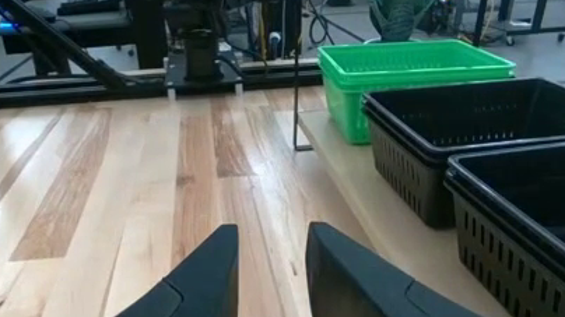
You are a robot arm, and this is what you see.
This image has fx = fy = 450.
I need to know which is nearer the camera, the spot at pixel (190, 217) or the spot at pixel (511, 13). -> The spot at pixel (190, 217)
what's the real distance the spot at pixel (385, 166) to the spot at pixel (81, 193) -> 291 millimetres
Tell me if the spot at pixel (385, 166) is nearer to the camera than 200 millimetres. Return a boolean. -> False
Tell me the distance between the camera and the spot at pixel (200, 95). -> 683 millimetres
